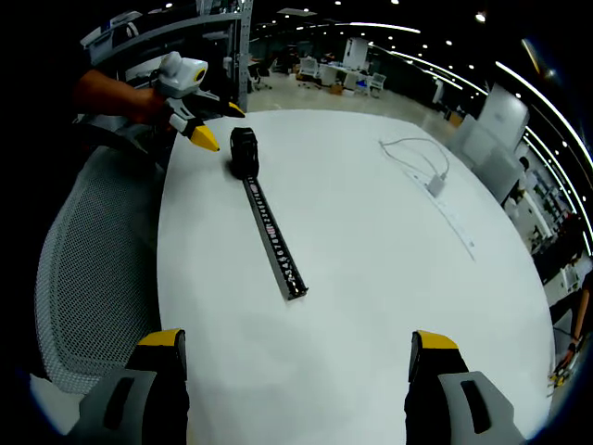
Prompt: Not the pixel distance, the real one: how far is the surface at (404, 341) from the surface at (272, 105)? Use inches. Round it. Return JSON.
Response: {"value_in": 118}

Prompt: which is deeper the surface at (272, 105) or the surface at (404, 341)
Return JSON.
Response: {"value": "surface at (272, 105)"}

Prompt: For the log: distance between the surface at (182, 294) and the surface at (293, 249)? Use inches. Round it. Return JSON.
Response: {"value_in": 6}

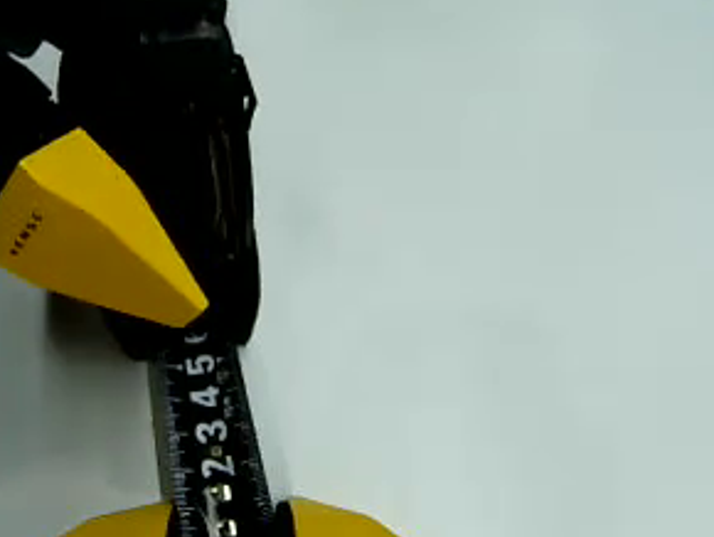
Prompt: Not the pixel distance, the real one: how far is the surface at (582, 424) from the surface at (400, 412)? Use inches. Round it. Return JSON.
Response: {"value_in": 2}

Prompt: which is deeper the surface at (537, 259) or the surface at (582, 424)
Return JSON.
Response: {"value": "surface at (537, 259)"}

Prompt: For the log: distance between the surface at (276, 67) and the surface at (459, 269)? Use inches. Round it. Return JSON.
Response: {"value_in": 5}

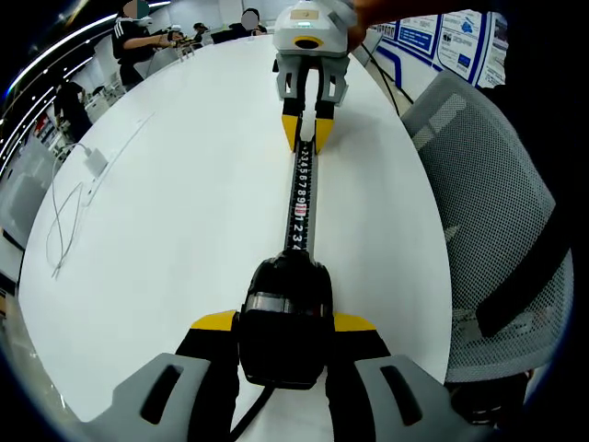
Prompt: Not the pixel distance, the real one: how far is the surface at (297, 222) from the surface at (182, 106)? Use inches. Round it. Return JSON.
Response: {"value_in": 16}

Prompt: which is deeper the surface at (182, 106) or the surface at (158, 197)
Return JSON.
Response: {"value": "surface at (182, 106)"}

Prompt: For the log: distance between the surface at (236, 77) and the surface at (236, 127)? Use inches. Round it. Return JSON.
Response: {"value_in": 11}

